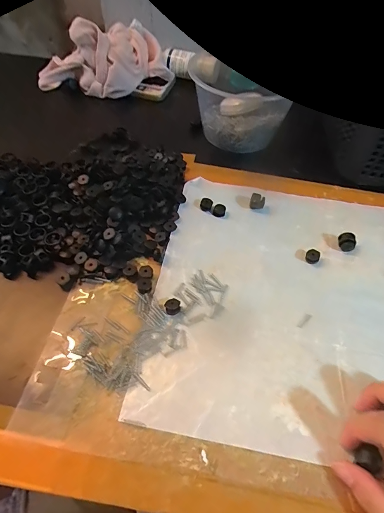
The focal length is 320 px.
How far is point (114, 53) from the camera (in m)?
0.453
